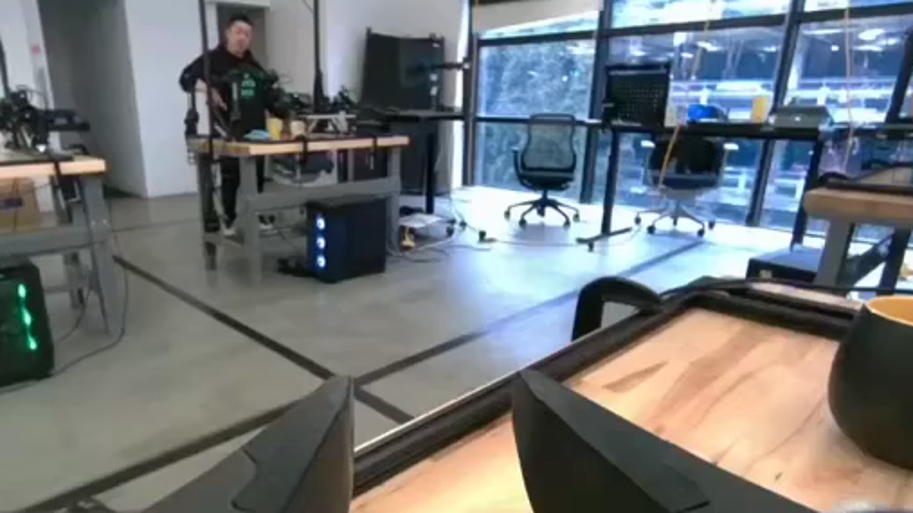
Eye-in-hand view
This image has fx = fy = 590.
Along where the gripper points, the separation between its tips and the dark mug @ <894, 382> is 26 cm.
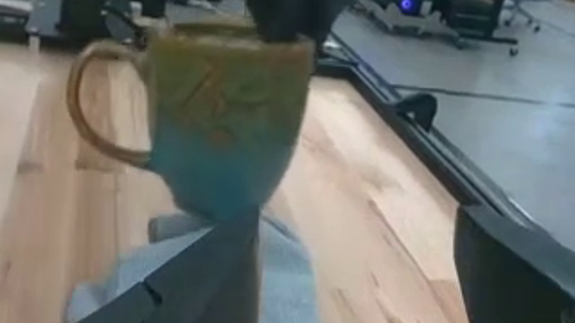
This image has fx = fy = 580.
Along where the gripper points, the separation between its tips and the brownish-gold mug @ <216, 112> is 22 cm.
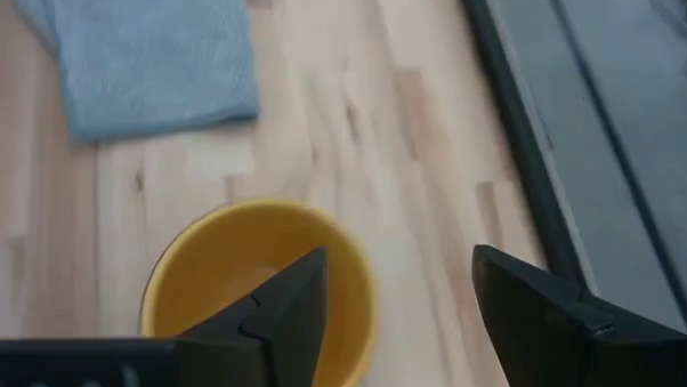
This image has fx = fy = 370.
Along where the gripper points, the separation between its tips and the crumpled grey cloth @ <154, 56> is 17 cm.
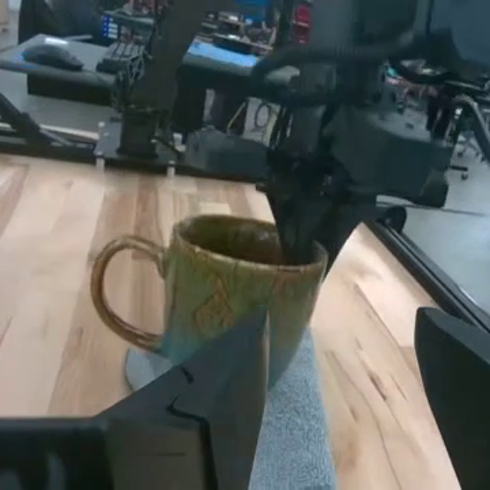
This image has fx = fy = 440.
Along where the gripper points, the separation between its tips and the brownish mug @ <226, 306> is 13 cm.
